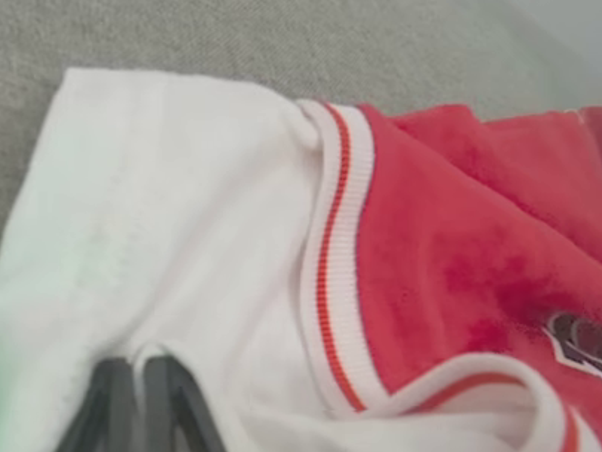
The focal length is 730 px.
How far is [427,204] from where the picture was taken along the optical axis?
157 mm

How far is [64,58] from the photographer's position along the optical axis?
123 millimetres

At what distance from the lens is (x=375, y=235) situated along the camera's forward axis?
0.144 meters

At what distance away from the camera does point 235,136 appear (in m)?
0.127

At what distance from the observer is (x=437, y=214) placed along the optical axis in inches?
6.23

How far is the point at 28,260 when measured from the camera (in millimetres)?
93

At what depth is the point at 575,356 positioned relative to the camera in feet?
0.599

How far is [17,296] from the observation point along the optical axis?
0.090 meters

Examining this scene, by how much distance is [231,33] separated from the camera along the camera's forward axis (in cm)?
16.7
